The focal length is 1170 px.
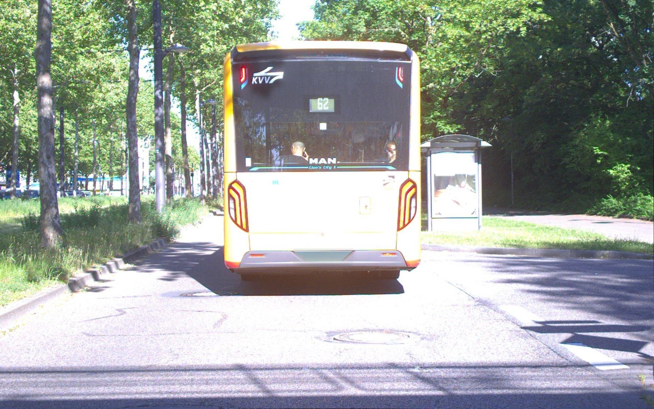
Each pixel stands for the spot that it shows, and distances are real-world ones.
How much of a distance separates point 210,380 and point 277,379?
514 mm

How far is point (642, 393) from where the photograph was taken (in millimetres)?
8437

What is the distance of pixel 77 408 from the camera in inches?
313

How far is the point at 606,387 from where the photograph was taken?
8.70 metres

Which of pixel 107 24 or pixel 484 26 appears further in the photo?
pixel 107 24

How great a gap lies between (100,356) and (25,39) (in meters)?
59.7

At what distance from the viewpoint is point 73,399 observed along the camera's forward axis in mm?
8277

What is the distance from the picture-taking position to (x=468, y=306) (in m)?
13.9

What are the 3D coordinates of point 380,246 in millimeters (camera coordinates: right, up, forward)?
(689, -571, 14408)

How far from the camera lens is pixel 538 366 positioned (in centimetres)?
975

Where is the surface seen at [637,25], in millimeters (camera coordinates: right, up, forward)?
(11814, 6561, 44031)

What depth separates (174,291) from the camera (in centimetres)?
1613

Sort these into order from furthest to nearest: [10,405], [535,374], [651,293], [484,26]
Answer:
[484,26]
[651,293]
[535,374]
[10,405]

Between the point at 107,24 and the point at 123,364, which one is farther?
the point at 107,24

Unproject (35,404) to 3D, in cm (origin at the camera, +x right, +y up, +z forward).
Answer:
(-202, -141, 813)

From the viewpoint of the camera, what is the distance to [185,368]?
9.56 m

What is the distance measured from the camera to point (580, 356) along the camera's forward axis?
1012 centimetres

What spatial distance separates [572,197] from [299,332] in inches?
1617

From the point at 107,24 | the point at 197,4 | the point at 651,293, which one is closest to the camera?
the point at 651,293

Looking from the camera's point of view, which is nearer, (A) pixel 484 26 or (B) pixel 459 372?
(B) pixel 459 372

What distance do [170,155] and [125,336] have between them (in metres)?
28.6

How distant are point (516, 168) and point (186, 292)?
49.3 meters

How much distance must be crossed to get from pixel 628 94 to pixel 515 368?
3829 cm
